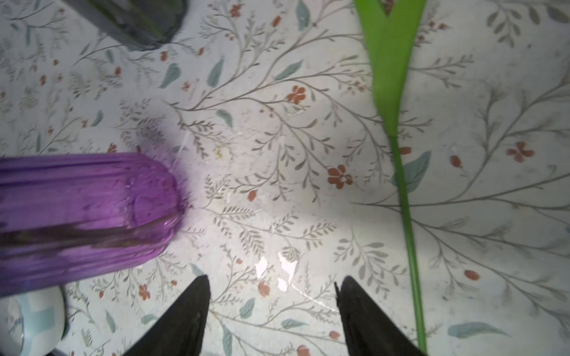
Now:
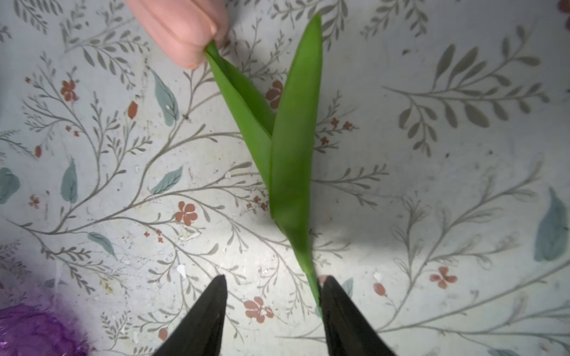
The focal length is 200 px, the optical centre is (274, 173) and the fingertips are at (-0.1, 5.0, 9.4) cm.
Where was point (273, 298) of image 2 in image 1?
[355, 166]
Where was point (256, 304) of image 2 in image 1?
[339, 172]
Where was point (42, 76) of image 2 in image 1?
[220, 2]
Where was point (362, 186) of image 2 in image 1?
[449, 72]
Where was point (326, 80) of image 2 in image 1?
out of view
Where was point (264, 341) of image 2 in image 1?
[339, 206]
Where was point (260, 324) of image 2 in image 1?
[338, 190]
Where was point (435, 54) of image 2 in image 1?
out of view
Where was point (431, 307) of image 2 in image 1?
[506, 180]
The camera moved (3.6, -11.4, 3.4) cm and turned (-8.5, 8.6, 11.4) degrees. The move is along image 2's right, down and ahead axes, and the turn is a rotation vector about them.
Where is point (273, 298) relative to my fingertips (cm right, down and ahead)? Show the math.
Match in image 1: (355, 166)
Lens distortion: small
With the camera's turn undone = (355, 166) rotated by (8.5, -8.6, -11.4) degrees = (318, 124)
Disparity in y = 124 - 298 = -174 px
Pixels from centre = 124 - 173 = -49 px
Depth = (focal length * move down - pixels from centre * move ahead) / disparity = (200 * (-11.4) - (-49) * 3.4) / (-174) = (-2280 - (-166.6)) / (-174) = -2113.4 / (-174) = 12.1 cm
Right of the camera ~ 0.0 cm
Down from the camera ~ 7.1 cm
Offset = (right, down, depth) - fingertips = (0.0, 7.1, 12.1) - (-0.1, 5.0, 9.4) = (0.1, 2.1, 2.7) cm
Between the fingers? no
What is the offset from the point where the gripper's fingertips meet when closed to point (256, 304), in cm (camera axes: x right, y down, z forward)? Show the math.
Match in image 1: (339, 172)
Lens distortion: small
With the camera's turn undone = (339, 172) rotated by (8.5, -8.6, -11.4) degrees = (304, 133)
Disparity in y = 133 - 304 = -171 px
Pixels from centre = 133 - 173 = -40 px
Depth = (focal length * move down - pixels from centre * move ahead) / disparity = (200 * (-11.4) - (-40) * 3.4) / (-171) = (-2280 - (-136)) / (-171) = -2144 / (-171) = 12.5 cm
Right of the camera ~ -1.1 cm
Down from the camera ~ 7.7 cm
Offset = (right, down, depth) - fingertips = (-1.1, 7.7, 12.5) - (-0.1, 5.0, 9.4) = (-1.0, 2.7, 3.1) cm
Between the fingers? no
